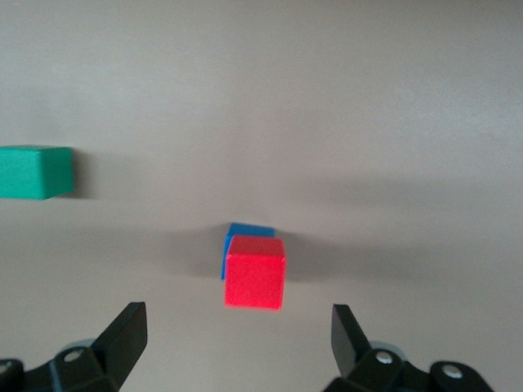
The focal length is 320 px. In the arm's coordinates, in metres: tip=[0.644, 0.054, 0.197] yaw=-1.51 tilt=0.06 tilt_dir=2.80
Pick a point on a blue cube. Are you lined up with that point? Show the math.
Blue cube: at (249, 232)
Spot straight below the gripper: (256, 220)
Error right in the picture ≈ -0.008 m
Error up in the picture ≈ -0.010 m
Picture right, in the arm's axes = (cos(yaw), sin(yaw)) = (cos(-1.51), sin(-1.51)) = (0.061, -0.998)
Picture up, in the arm's axes = (-sin(yaw), cos(yaw)) = (0.998, 0.061)
Move = error right × picture right + error up × picture up = -0.008 × (0.061, -0.998) + (-0.010) × (0.998, 0.061) = (-0.010, 0.007) m
New position = tip + move = (0.644, 0.054) + (-0.010, 0.007) = (0.634, 0.061) m
Distance to move = √((-0.010)² + 0.007²) = 0.012 m
Lined up (within 0.02 m)? 0.012 < 0.02, so yes
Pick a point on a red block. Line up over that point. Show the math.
Red block: at (254, 272)
Spot straight below the gripper: (256, 220)
Error right in the picture ≈ 0.001 m
Error up in the picture ≈ -0.022 m
Picture right, in the arm's axes = (cos(yaw), sin(yaw)) = (cos(-1.51), sin(-1.51)) = (0.061, -0.998)
Picture up, in the arm's axes = (-sin(yaw), cos(yaw)) = (0.998, 0.061)
Move = error right × picture right + error up × picture up = 0.001 × (0.061, -0.998) + (-0.022) × (0.998, 0.061) = (-0.022, -0.002) m
New position = tip + move = (0.644, 0.054) + (-0.022, -0.002) = (0.622, 0.052) m
Distance to move = √((-0.022)² + (-0.002)²) = 0.022 m
Lined up already (within 0.02 m)? 0.022 ≥ 0.02, so no
